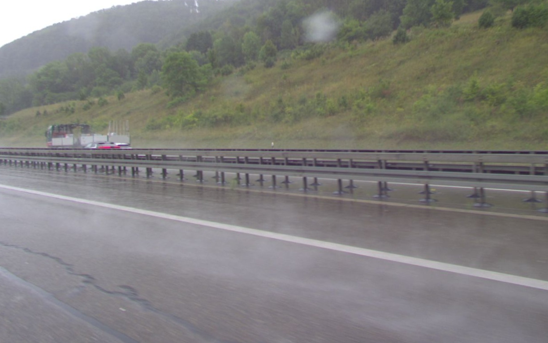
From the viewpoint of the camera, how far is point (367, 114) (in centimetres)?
4330

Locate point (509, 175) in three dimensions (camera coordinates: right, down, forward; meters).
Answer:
(4.94, 0.09, 9.15)

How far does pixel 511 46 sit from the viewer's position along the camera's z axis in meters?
45.8

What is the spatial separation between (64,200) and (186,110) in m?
66.5

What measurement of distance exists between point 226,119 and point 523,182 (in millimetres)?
51279

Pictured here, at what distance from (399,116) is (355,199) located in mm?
30145

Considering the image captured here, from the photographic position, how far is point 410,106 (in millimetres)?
41871

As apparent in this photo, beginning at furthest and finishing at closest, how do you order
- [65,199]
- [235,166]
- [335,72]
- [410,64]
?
[335,72], [410,64], [235,166], [65,199]

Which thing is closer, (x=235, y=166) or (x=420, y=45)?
(x=235, y=166)

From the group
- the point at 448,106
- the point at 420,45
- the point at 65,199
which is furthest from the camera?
the point at 420,45

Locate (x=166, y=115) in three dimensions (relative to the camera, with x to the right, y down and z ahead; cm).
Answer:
(-1837, -936, 7698)

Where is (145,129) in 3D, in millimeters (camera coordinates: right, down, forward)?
(-20931, -6713, 74016)

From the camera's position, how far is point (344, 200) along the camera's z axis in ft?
38.3

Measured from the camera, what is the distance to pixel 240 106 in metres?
60.1

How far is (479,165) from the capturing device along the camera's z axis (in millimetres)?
11509

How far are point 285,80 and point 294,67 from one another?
24.4 ft

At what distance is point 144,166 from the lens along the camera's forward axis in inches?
771

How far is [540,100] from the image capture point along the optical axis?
31750 millimetres

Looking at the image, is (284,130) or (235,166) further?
(284,130)

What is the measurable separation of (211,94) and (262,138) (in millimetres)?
31394

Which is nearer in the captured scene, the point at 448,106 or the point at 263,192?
the point at 263,192

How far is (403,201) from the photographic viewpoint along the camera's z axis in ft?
35.4

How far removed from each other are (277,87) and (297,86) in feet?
13.8
